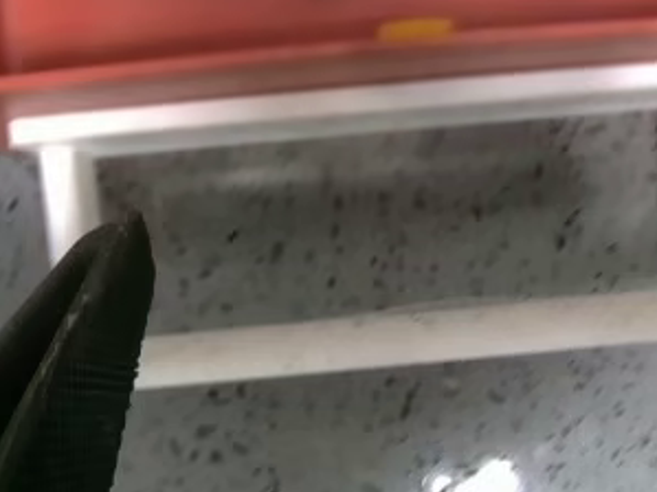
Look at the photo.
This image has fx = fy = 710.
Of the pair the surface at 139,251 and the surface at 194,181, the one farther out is the surface at 194,181.
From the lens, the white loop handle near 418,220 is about seventeen centimetres away.
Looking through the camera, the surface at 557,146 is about seventeen centimetres away.
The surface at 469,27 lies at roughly seventeen centimetres from the camera.
